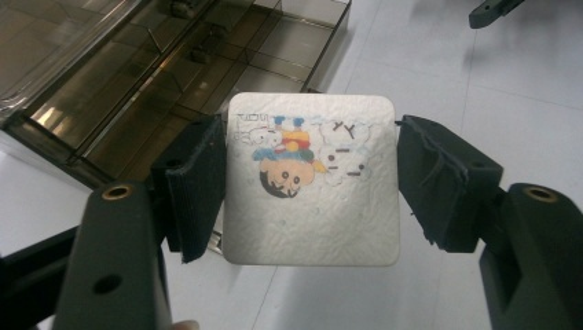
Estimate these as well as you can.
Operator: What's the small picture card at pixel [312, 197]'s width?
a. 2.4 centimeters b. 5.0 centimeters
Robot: b
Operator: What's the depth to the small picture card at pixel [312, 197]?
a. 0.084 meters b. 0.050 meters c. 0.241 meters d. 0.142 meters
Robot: a
